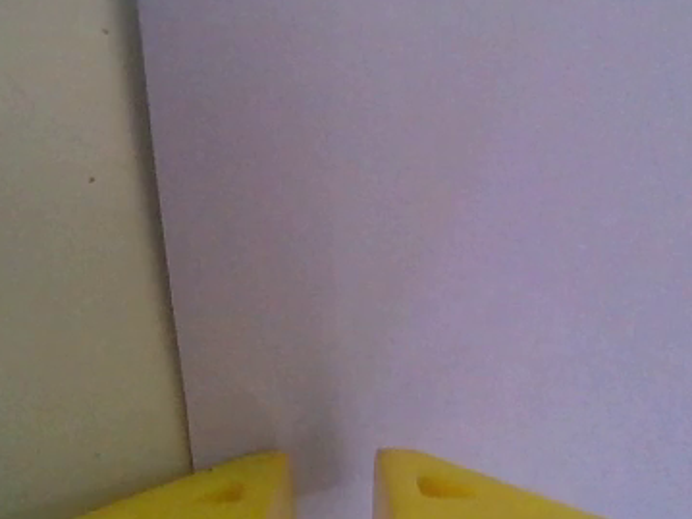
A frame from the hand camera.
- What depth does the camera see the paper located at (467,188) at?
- 10.0 cm
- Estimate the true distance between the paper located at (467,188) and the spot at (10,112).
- 5.8 cm
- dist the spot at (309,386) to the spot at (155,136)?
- 3.8 cm
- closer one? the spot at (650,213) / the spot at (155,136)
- The spot at (155,136)
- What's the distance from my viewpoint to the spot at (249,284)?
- 8.4 cm
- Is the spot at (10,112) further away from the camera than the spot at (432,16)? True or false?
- False
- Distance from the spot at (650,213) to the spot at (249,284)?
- 7.7 cm
